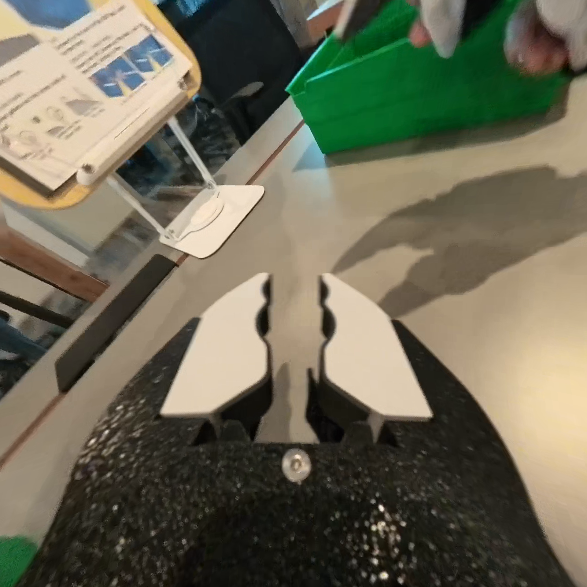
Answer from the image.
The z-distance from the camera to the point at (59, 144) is 11.7 inches.
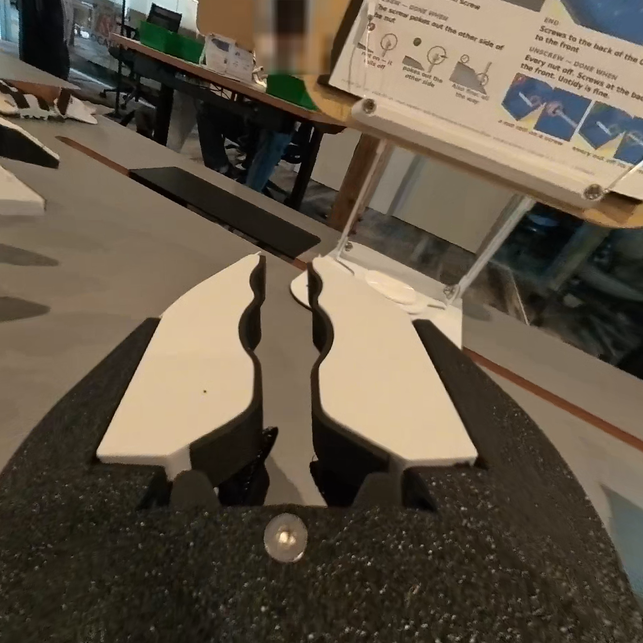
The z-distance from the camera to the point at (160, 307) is 9.9 inches.
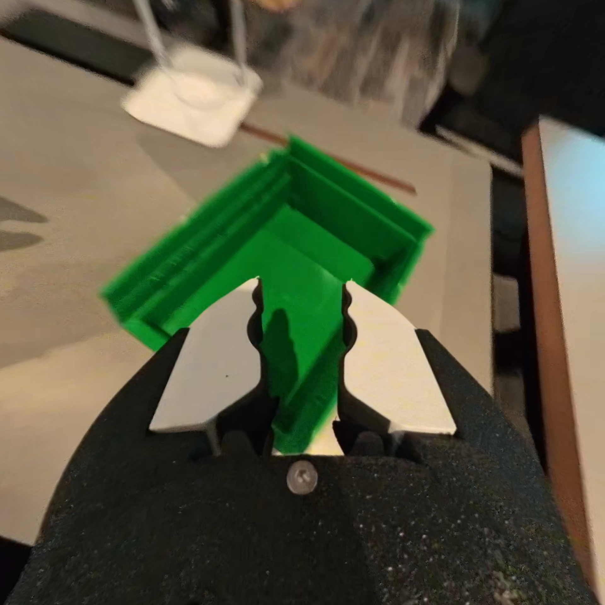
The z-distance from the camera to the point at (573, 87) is 28.4 inches.
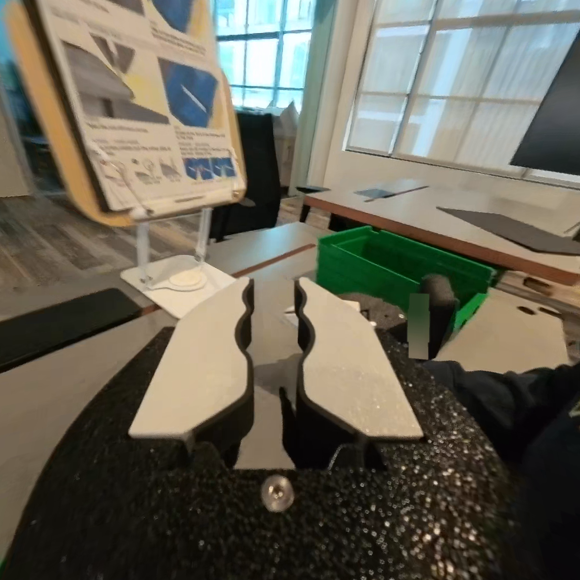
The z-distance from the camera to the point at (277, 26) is 169.9 inches.
